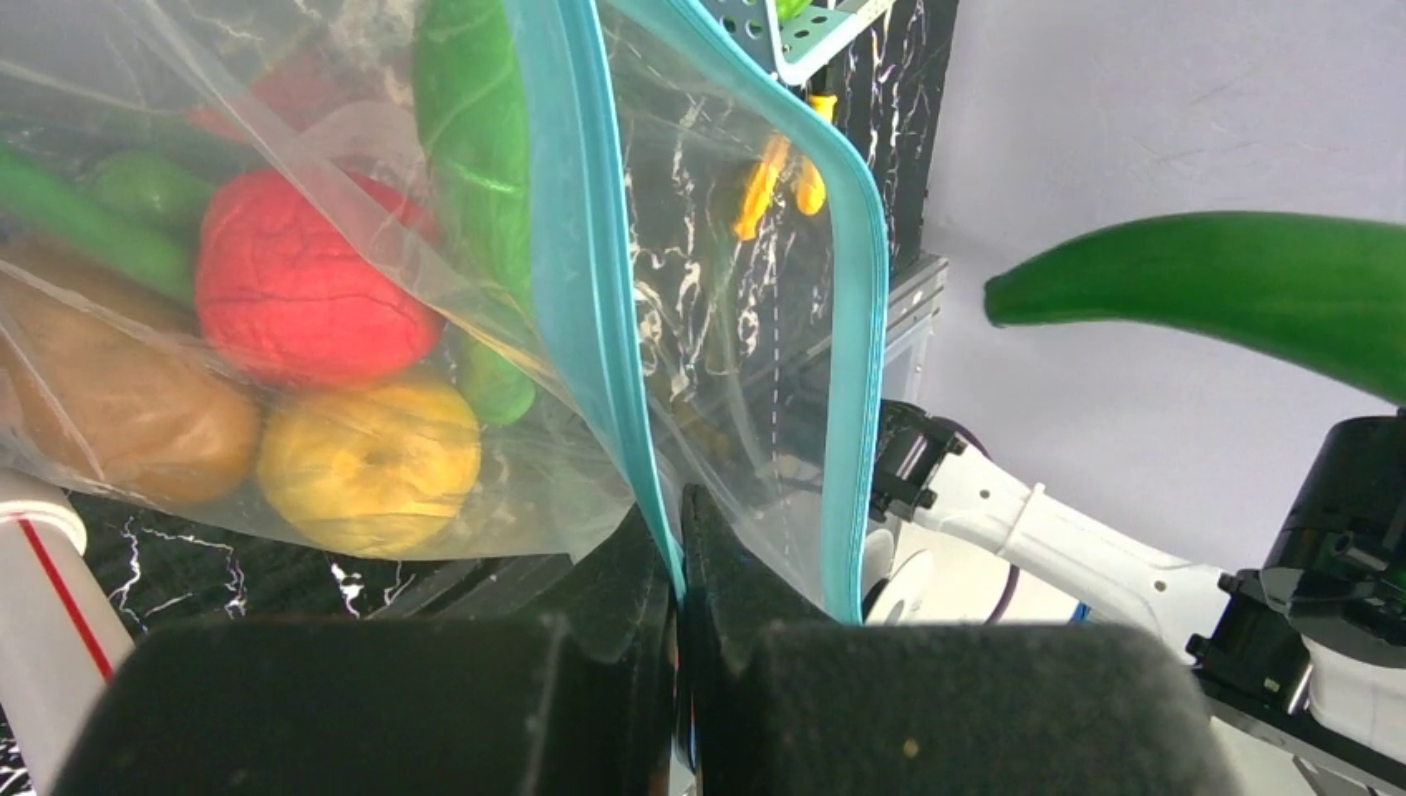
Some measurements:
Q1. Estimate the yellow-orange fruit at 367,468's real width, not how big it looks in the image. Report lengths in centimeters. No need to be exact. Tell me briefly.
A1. From the image, the width of the yellow-orange fruit at 367,468 is estimated at 7 cm.

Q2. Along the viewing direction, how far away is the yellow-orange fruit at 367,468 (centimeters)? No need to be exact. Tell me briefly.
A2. The yellow-orange fruit at 367,468 sits 23 cm from the camera.

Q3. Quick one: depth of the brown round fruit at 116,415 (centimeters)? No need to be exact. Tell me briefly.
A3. The brown round fruit at 116,415 appears at a camera distance of 21 cm.

